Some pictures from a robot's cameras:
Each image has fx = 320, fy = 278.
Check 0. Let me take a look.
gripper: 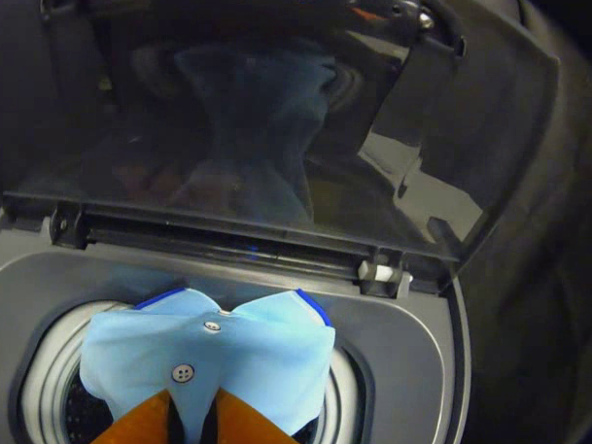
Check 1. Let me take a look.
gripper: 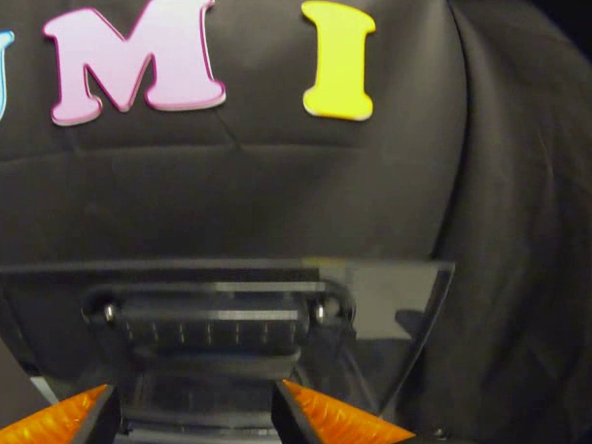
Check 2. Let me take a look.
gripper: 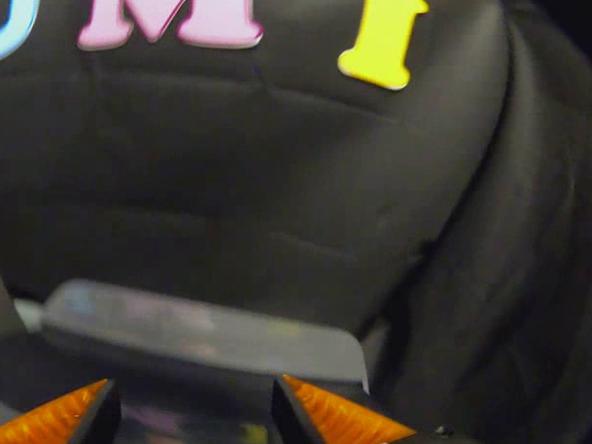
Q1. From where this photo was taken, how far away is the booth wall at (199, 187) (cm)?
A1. It's about 54.3 centimetres away.

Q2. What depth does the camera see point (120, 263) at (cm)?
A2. About 59.0 centimetres.

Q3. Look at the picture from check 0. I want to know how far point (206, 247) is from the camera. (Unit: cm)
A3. It's roughly 19.8 centimetres from the lens.

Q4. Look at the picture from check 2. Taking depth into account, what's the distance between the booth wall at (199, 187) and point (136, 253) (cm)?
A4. Around 21.7 centimetres.

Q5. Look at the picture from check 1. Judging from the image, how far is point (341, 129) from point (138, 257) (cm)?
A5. About 57.3 centimetres, straight-line.

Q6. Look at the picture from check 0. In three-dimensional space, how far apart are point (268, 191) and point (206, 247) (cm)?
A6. It's about 6.3 centimetres.

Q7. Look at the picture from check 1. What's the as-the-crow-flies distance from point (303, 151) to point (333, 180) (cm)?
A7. Close to 10.6 centimetres.

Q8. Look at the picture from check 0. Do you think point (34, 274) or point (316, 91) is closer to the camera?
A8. Point (316, 91) is in front.

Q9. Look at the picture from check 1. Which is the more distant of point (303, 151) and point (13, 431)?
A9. Probably point (303, 151).

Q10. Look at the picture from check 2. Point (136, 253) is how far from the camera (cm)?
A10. I'd estimate 58.7 centimetres.

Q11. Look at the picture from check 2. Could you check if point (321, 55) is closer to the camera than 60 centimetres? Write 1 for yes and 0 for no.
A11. 1

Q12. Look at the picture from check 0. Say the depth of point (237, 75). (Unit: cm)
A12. Roughly 12.6 centimetres.

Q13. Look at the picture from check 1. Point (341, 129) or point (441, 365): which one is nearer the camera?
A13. The closer one is point (341, 129).

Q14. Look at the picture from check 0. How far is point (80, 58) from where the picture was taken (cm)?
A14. Roughly 10.7 centimetres from the viewpoint.

